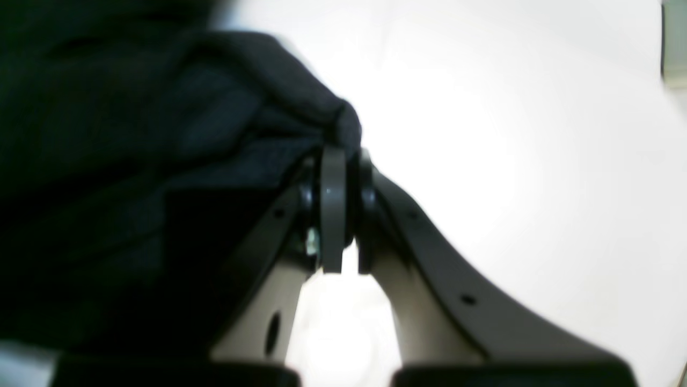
Q1. how much farther is pixel (597, 244) compared to pixel (424, 60)
Answer in centimetres. Just the number.
A1. 6.9

Q2. Order pixel (507, 90) and pixel (583, 191) by distance to the camera: which is closest?
A2. pixel (507, 90)

Q3. How far does the camera sit from pixel (637, 295), in centimetres? Just the number.
A3. 29.2

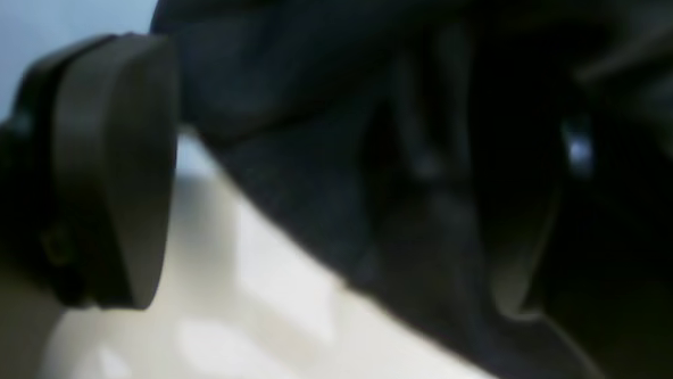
Q4. how much farther is pixel (332, 324) compared to pixel (201, 122)
Answer in centimetres. Just the number.
A4. 2.8

Q5. Order pixel (238, 359) and pixel (478, 31) by distance to the camera: which is closest?
A5. pixel (478, 31)

Q6. How far does the camera sit from pixel (56, 108), in centimetres? Just the number.
A6. 8.0

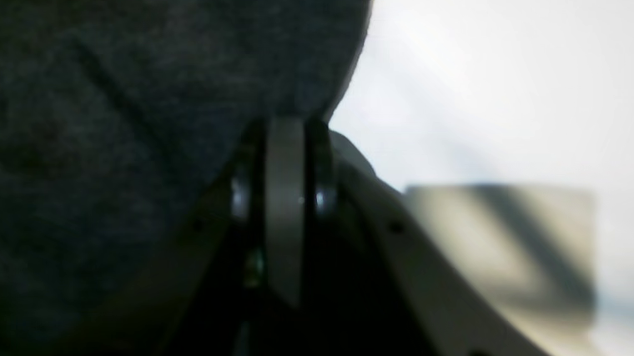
Q7. How far does the camera sit from pixel (199, 0), in centimetres? Just the number.
A7. 11.8

